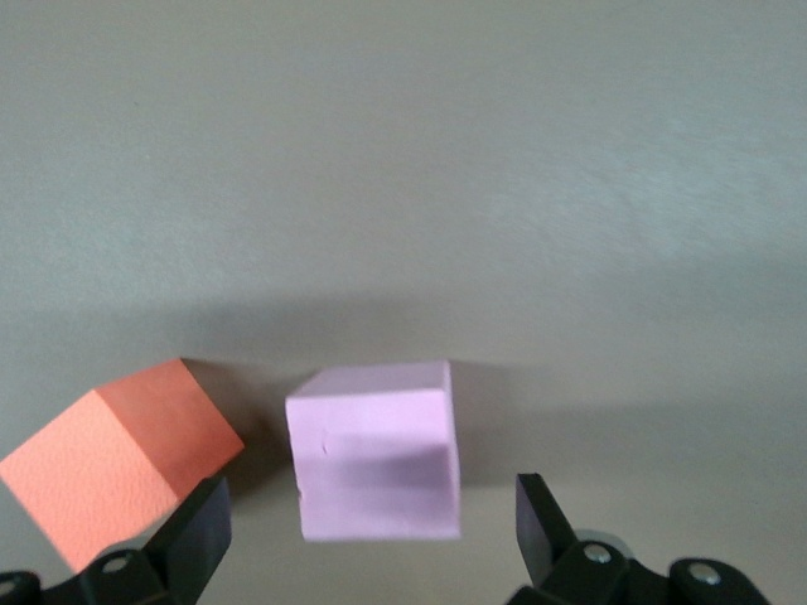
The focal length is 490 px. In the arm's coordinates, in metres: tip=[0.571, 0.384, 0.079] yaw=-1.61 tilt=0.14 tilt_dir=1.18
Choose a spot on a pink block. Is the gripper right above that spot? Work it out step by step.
Pink block: at (375, 460)
Spot straight below the gripper: (386, 453)
Error right in the image: about -0.005 m
Error up in the image: about -0.003 m
Image right, in the arm's axes = (cos(yaw), sin(yaw)) = (cos(-1.61), sin(-1.61)) = (-0.039, -0.999)
Image up, in the arm's axes = (-sin(yaw), cos(yaw)) = (0.999, -0.039)
Move = error right * image right + error up * image up = -0.005 * (-0.039, -0.999) + (-0.003) * (0.999, -0.039) = (-0.003, 0.005) m
Target = tip + move = (0.571, 0.384) + (-0.003, 0.005) = (0.568, 0.389) m
Length of the move = sqrt((-0.003)^2 + 0.005^2) = 0.006 m
Lined up (within 0.02 m)? 0.006 < 0.02, so yes
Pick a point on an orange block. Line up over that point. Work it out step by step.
Orange block: at (121, 468)
Spot straight below the gripper: (386, 453)
Error right in the image: about -0.108 m
Error up in the image: about -0.008 m
Image right, in the arm's axes = (cos(yaw), sin(yaw)) = (cos(-1.61), sin(-1.61)) = (-0.039, -0.999)
Image up, in the arm's axes = (-sin(yaw), cos(yaw)) = (0.999, -0.039)
Move = error right * image right + error up * image up = -0.108 * (-0.039, -0.999) + (-0.008) * (0.999, -0.039) = (-0.004, 0.108) m
Target = tip + move = (0.571, 0.384) + (-0.004, 0.108) = (0.567, 0.492) m
Length of the move = sqrt((-0.004)^2 + 0.108^2) = 0.108 m
Lined up already (within 0.02 m)? 0.108 >= 0.02, so no
